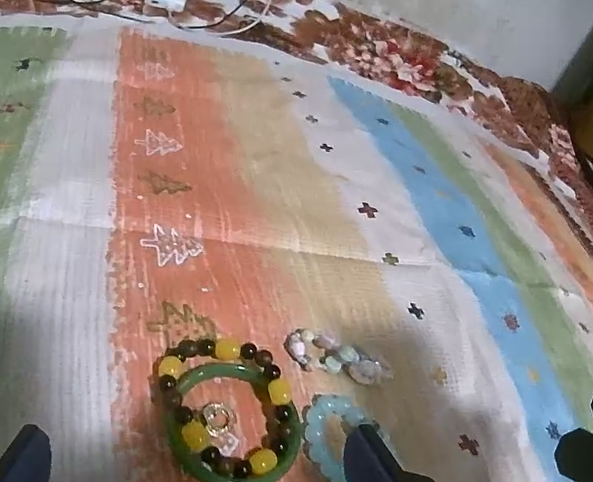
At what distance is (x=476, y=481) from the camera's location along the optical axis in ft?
0.848

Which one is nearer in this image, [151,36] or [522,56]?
[151,36]

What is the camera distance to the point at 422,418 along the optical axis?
0.925ft

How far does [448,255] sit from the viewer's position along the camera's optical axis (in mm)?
446

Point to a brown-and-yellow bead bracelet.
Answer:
[226, 353]

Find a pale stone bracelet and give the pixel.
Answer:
(339, 357)

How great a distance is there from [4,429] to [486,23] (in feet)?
4.383

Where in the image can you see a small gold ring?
(216,417)

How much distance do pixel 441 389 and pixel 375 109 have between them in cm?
48.1

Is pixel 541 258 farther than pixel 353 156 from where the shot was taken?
Yes

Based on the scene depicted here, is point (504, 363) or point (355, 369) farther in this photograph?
point (504, 363)

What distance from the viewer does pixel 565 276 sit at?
0.596 metres

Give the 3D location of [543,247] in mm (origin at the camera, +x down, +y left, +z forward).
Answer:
(-7, -387, 624)

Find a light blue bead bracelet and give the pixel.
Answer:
[324, 419]

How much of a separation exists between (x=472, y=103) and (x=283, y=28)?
1.576ft

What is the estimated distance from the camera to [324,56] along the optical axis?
77.0 centimetres

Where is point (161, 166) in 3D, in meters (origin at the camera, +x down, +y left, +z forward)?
(-0.064, 0.109, 0.358)

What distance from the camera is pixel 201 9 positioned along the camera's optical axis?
71.6cm

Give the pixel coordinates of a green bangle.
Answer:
[231,477]

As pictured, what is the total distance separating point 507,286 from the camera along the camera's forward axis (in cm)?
46.8

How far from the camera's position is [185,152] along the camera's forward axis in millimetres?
388

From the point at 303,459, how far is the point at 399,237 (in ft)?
0.832
